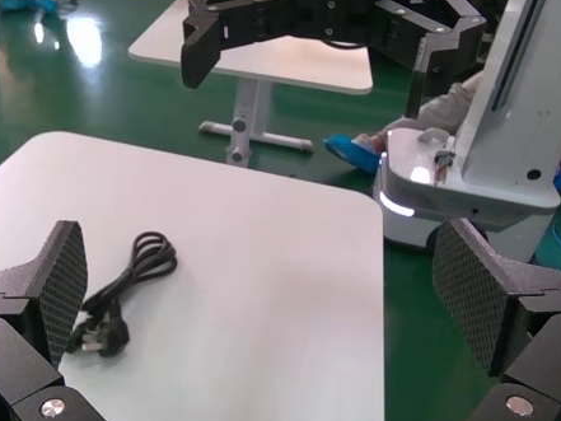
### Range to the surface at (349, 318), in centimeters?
66.5 cm

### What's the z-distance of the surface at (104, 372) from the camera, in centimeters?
54.6 cm

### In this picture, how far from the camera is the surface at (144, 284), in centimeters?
65.4 cm

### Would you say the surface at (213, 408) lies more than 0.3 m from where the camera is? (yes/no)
yes

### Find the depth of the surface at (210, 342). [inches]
23.6 in

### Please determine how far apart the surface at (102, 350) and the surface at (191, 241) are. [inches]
8.4 in

